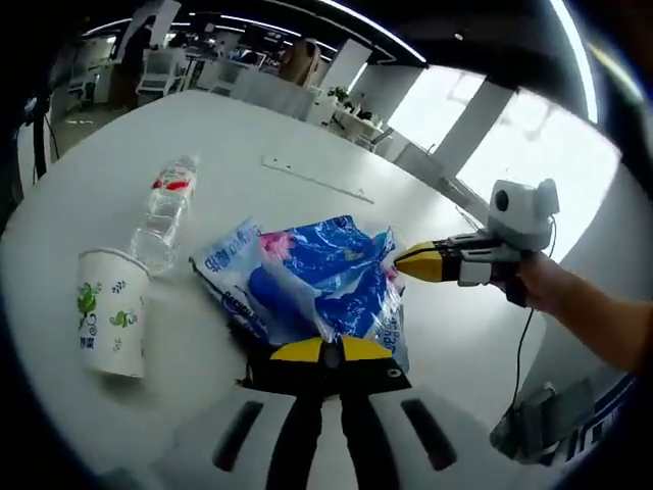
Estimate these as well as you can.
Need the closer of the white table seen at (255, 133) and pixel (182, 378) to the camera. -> Pixel (182, 378).
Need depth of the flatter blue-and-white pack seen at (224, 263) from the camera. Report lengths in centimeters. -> 18.8 cm.
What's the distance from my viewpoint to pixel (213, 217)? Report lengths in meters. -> 0.244 m.
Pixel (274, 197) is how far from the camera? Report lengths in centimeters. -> 34.1 cm.
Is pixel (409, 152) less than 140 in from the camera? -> Yes.
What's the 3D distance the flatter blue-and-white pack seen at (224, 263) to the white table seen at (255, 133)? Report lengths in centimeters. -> 47.2 cm.
